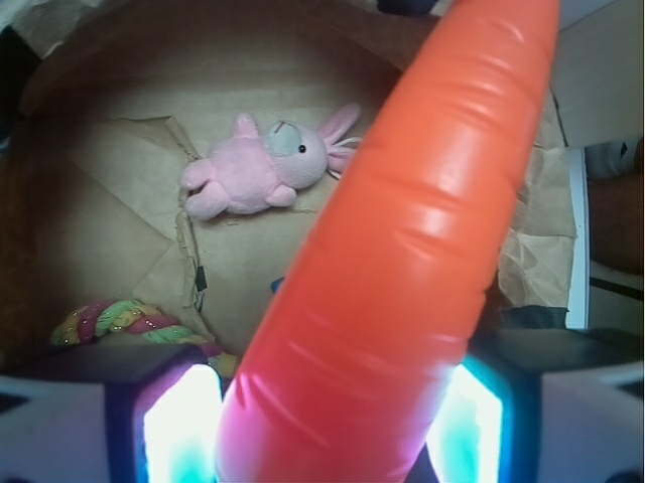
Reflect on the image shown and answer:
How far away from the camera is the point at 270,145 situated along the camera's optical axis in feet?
0.584

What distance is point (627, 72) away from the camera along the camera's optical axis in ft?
0.503

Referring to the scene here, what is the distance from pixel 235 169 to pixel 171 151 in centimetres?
4.5

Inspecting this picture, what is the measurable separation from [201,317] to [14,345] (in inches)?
3.97

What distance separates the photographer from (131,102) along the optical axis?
0.178 metres

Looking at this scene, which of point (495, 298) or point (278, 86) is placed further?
point (278, 86)

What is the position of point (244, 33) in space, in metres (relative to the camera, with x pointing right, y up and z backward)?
(-0.034, 0.115, -0.175)

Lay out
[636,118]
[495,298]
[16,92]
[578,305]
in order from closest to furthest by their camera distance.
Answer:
[16,92]
[495,298]
[636,118]
[578,305]

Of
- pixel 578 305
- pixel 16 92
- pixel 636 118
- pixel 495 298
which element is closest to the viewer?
pixel 16 92

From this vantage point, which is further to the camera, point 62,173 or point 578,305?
point 578,305

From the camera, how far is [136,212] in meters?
0.187

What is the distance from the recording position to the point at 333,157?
7.79 inches

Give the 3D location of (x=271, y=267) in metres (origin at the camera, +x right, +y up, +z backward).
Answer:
(-0.021, -0.013, -0.202)

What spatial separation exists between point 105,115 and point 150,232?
70 millimetres

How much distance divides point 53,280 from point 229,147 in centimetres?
12.7

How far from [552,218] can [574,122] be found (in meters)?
0.134

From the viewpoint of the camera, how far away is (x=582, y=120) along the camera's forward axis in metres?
0.191

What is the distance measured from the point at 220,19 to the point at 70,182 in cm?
12.1

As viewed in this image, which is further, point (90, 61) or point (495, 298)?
point (90, 61)

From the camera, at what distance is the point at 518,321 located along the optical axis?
0.123 m

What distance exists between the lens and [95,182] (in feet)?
0.596

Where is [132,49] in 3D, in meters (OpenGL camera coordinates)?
(-0.090, 0.102, -0.163)

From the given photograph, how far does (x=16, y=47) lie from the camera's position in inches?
3.90
